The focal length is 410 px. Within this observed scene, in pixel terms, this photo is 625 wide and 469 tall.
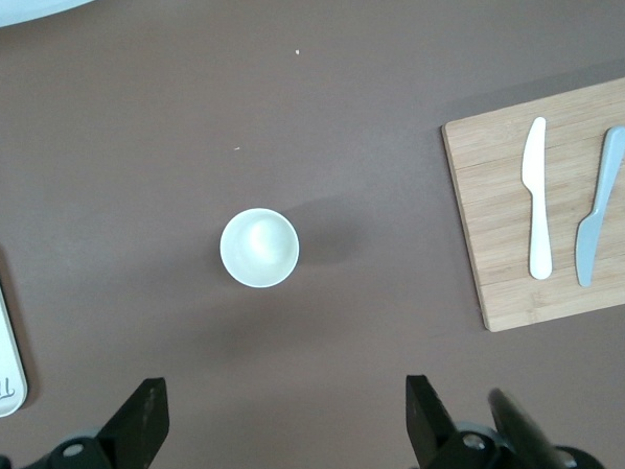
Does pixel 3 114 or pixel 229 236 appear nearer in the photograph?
pixel 229 236

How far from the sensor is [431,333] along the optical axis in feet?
1.517

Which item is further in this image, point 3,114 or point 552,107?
point 3,114

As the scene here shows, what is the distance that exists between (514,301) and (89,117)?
1.726ft

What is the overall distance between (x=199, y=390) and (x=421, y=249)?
0.311 m

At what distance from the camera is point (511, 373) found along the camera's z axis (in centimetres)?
46.0

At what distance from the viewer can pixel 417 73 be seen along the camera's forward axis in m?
0.444

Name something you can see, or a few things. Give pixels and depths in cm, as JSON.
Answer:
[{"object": "wooden cutting board", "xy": [499, 266], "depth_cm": 43.9}]

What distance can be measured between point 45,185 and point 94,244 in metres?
0.091

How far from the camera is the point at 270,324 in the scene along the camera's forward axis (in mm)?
472

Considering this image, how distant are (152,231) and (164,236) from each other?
1.6 centimetres

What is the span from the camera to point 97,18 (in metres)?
0.459

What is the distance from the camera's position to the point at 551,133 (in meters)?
0.426

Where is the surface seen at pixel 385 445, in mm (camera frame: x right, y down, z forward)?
(86, 250, 474)

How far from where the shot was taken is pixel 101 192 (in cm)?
47.2

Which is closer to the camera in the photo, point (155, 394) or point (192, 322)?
point (155, 394)

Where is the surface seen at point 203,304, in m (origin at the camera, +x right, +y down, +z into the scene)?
(-0.129, 0.082, 0.475)

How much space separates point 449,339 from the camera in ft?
1.515
